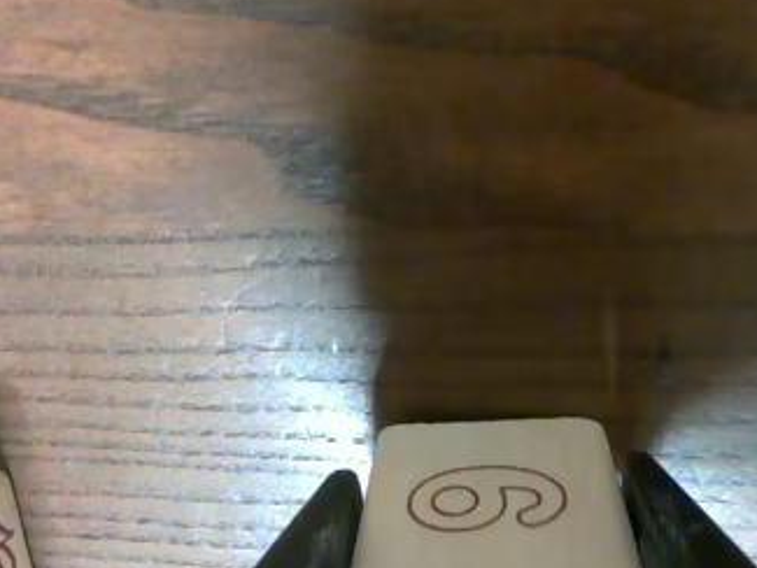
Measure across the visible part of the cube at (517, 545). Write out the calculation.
Real size ~ 2.9 cm
Edges: (357, 545), (632, 545)
Size in pixels = 632 - 357 = 275 px
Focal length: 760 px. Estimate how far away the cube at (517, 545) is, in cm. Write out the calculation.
Distance from the camera = focal length * real size / size in pixels = 760 * 2.9 / 275 = 8.0 cm
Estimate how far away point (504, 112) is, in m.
0.088
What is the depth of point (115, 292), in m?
0.102
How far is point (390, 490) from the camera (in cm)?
8.8
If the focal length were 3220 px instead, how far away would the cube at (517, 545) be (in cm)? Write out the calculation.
Distance from the camera = focal length * real size / size in pixels = 3220 * 2.9 / 275 = 34.0 cm
